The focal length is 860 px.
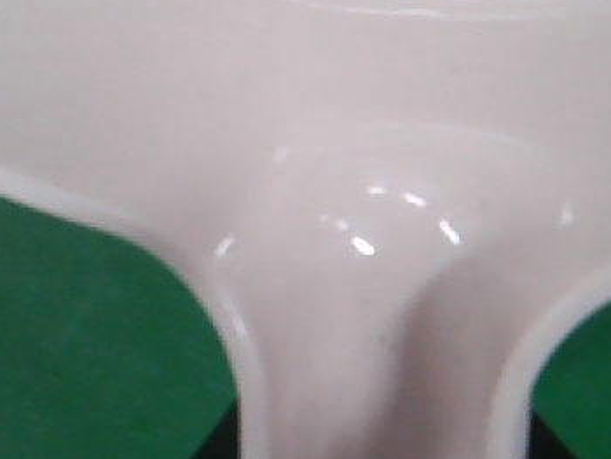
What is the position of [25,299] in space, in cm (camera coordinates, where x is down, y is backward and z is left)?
(1.5, -19.7, 6.1)

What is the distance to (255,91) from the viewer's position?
120mm

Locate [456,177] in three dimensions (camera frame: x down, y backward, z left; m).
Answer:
(-0.007, -0.112, -0.020)

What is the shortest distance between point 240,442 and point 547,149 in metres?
0.054

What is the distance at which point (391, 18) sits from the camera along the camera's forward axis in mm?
128

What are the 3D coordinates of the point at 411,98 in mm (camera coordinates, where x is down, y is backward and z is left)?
(-18, -118, -14)

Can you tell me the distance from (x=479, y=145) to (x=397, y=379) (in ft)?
0.111

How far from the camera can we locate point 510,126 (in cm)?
11.4

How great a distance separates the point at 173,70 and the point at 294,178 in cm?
2.3

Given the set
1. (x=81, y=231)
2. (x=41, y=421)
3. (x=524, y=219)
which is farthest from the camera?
(x=41, y=421)

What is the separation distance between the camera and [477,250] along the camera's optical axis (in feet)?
0.351

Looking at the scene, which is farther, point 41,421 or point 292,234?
point 41,421

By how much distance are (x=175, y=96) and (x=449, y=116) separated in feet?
0.122

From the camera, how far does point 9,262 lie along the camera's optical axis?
19.2 centimetres

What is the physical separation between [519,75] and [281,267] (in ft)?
0.138

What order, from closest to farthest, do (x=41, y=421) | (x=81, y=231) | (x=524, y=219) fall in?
(x=524, y=219) → (x=81, y=231) → (x=41, y=421)

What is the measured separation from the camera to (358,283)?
0.103 m

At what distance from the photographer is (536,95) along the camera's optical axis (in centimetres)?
11.5

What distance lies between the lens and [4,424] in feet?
0.723

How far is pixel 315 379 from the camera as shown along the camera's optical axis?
0.117 metres

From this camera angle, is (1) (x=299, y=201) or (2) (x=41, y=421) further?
(2) (x=41, y=421)

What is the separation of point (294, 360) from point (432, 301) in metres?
0.018
